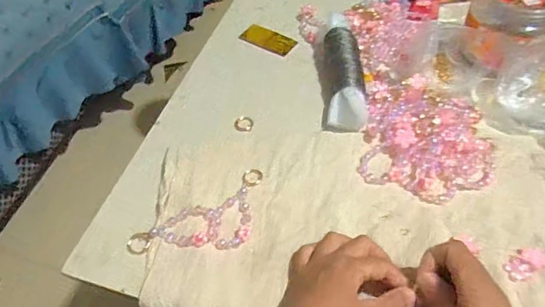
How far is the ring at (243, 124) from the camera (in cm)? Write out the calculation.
Edge pixels: (233, 124), (253, 124)
Real size ≈ 2.5 cm
Apparent size = 253 - 233 = 20 px
Focal length ≈ 460 px
Distance = focal length · real size / apparent size = 460 · 2.5 / 20 = 57.5 cm
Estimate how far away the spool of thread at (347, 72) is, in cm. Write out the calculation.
Edge pixels: (341, 14), (347, 132)
Real size ≈ 15.2 cm
Apparent size = √((347 - 341)² + (132 - 14)²) = 118 px
Distance = focal length · real size / apparent size = 460 · 15.2 / 118 = 59.3 cm
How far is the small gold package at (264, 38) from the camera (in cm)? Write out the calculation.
Edge pixels: (245, 30), (291, 49)
Real size ≈ 7.3 cm
Apparent size = √((291 - 245)² + (49 - 30)²) = 50 px
Distance = focal length · real size / apparent size = 460 · 7.3 / 50 = 67.2 cm
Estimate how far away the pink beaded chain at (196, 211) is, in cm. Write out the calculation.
Edge pixels: (128, 250), (262, 174)
Real size ≈ 16.1 cm
Apparent size = √((262 - 128)² + (250 - 174)²) = 154 px
Distance = focal length · real size / apparent size = 460 · 16.1 / 154 = 48.1 cm
